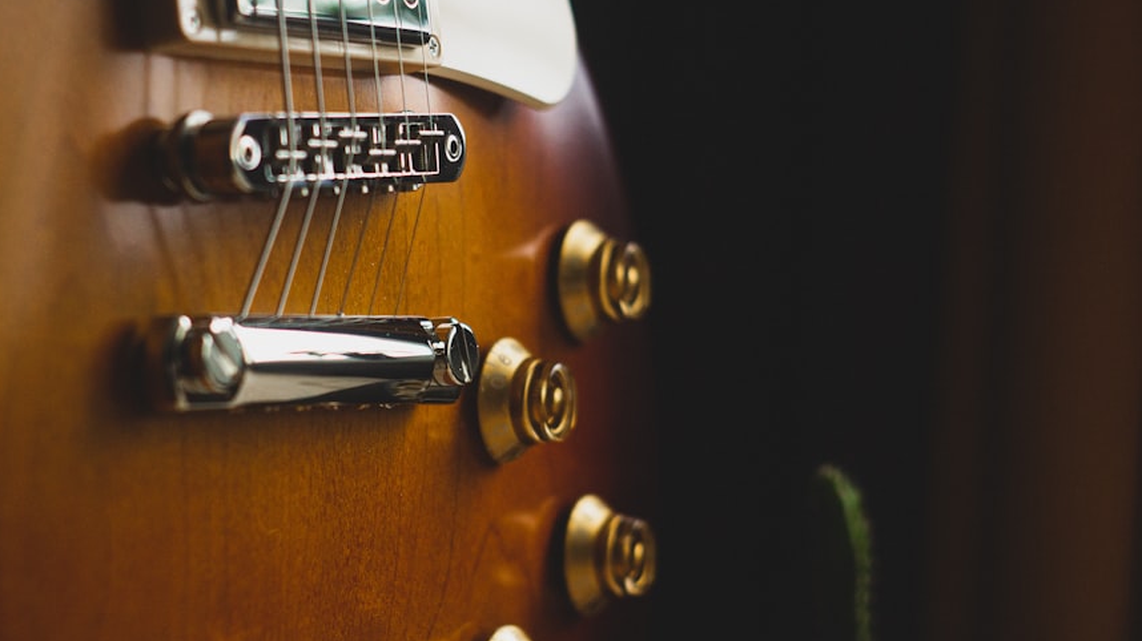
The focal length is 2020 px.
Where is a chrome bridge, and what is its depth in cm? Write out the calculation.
Pixel: (306, 361)
Endpoints: (147, 363), (477, 358)
Apparent size = sqrt((477 - 147)**2 + (363 - 358)**2) = 330 px
Actual size ~ 6.5 cm
Depth = focal length * actual size / apparent size = 2020 * 6.5 / 330 = 39.8 cm
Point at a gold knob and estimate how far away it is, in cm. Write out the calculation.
Pixel: (523, 400)
Endpoints: (517, 341), (526, 448)
Apparent size = sqrt((526 - 517)**2 + (448 - 341)**2) = 107 px
Actual size ~ 2.6 cm
Depth = focal length * actual size / apparent size = 2020 * 2.6 / 107 = 49.1 cm
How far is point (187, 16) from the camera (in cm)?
38.8
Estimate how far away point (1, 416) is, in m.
0.365
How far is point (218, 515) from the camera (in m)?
0.404
